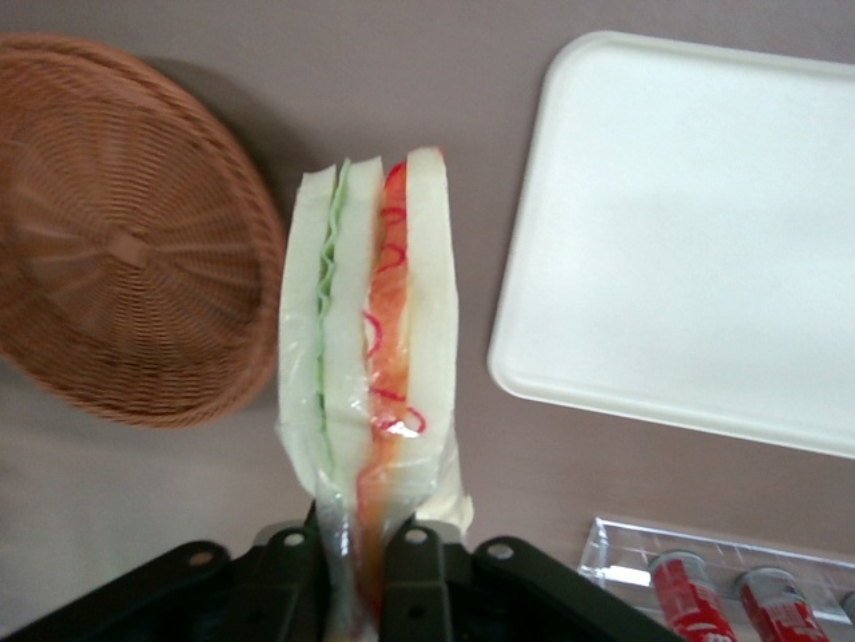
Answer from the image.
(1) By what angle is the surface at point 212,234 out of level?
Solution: about 3°
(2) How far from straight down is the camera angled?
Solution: about 26°
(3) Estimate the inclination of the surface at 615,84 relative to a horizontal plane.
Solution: about 1°
